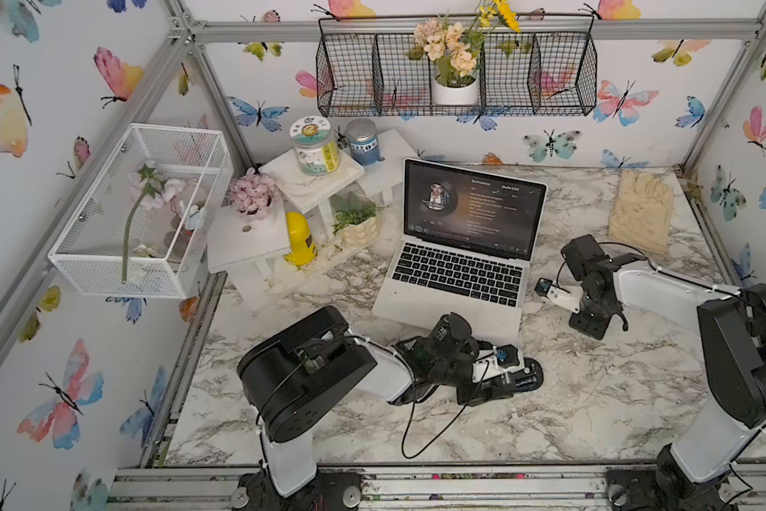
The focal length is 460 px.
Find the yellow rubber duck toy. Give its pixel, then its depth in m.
(300, 253), 0.982 m
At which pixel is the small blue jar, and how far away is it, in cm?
(362, 132), 98.5 cm
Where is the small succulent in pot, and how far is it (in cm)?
(357, 225), 98.9 cm
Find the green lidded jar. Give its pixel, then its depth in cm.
(318, 145), 84.5 cm
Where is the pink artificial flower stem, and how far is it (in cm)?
(149, 183), 76.0 cm
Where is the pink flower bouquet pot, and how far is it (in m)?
(253, 193), 0.826 m
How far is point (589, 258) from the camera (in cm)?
78.3
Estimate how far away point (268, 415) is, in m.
0.47
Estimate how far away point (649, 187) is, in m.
1.18
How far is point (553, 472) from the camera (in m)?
0.78
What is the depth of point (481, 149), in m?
1.23
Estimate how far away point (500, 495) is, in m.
0.77
